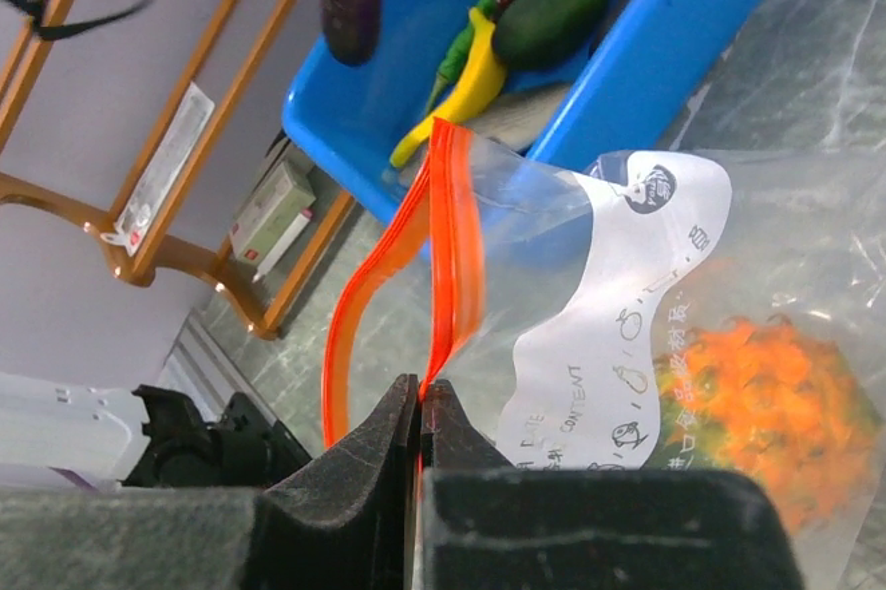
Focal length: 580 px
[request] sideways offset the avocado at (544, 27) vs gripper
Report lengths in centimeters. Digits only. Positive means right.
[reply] 8.0
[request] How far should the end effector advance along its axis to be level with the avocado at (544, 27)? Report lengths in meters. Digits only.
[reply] 0.385
